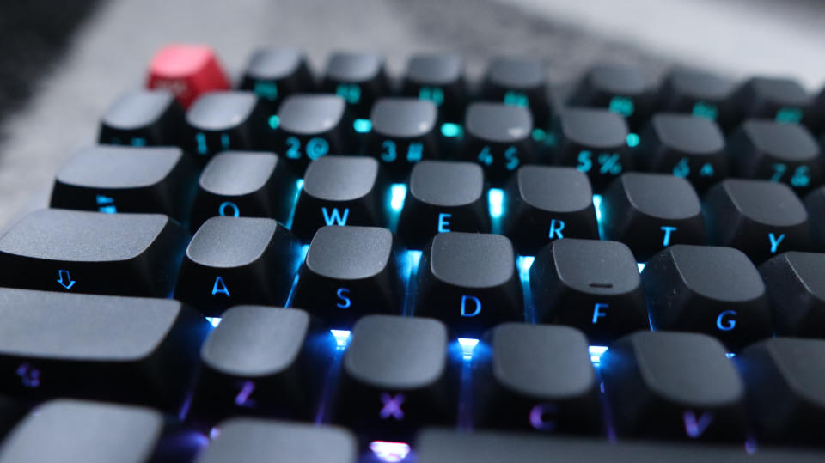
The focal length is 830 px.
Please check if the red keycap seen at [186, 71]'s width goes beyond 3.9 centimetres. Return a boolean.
False
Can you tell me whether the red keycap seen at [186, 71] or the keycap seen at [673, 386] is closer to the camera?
keycap
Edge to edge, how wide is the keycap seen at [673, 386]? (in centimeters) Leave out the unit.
2.0
